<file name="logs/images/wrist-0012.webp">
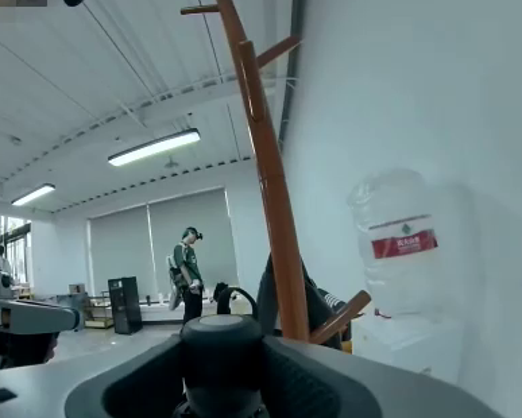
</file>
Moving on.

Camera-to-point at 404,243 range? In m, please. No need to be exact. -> 0.5
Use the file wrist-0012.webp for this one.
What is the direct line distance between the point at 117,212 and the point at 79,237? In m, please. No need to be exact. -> 1.1
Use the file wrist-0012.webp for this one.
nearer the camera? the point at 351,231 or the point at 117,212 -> point at 351,231
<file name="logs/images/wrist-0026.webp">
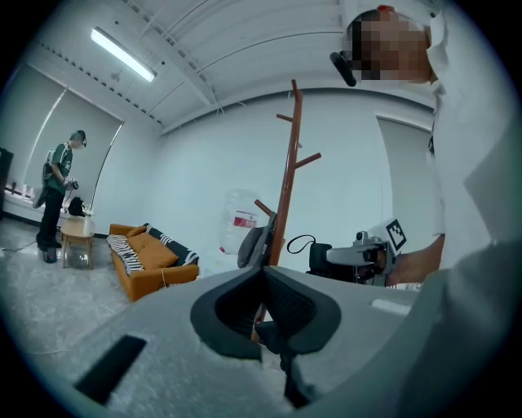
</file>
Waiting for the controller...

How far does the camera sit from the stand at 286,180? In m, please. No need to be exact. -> 0.4
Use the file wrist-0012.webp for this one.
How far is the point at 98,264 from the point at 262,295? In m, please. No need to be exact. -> 4.8
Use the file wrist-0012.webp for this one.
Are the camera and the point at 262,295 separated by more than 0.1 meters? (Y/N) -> Y
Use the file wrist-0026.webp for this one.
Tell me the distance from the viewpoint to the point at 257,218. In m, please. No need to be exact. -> 0.9
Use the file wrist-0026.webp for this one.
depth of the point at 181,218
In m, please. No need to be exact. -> 1.5
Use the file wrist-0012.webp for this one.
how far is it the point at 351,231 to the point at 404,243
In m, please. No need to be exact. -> 0.9
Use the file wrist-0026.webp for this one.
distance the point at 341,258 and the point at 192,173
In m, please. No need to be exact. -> 1.9
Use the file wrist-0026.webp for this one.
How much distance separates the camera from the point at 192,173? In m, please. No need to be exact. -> 1.6
